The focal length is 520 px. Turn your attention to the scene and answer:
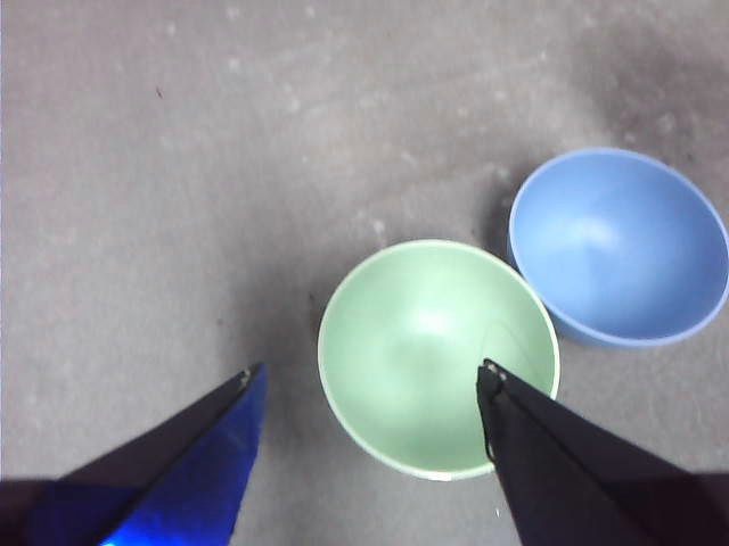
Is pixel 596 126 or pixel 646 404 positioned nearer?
pixel 646 404

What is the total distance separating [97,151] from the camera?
0.490 meters

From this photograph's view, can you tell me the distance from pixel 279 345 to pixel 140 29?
0.401 meters

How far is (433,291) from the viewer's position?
1.277 ft

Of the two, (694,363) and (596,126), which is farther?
(596,126)

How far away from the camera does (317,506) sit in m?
0.358

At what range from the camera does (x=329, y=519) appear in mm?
355

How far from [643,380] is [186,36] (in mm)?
550

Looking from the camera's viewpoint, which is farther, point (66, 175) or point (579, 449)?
point (66, 175)

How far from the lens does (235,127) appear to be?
19.77 inches

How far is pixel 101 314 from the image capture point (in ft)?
1.374

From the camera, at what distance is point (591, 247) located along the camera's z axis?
1.420 feet

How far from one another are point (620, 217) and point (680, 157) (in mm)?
118

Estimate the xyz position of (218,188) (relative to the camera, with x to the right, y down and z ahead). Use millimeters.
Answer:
(-141, -78, 472)

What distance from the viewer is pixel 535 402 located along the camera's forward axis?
0.345ft

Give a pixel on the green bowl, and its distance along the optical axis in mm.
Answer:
(439, 355), 392 mm

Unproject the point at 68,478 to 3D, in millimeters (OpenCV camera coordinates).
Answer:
(-43, 29, 73)

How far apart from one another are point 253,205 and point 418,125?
0.579 feet
